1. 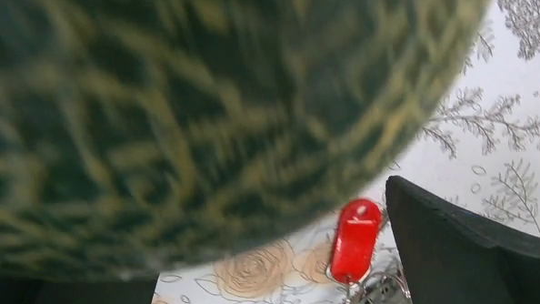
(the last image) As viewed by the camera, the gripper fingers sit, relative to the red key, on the left.
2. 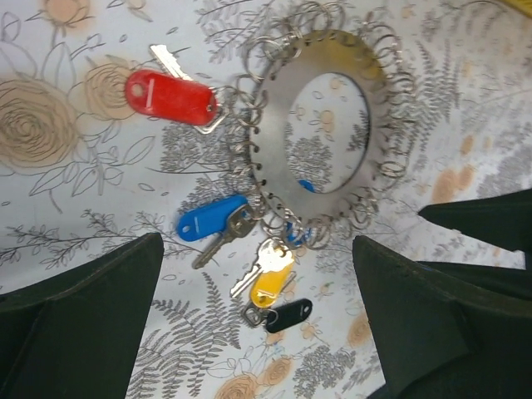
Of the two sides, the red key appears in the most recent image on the left.
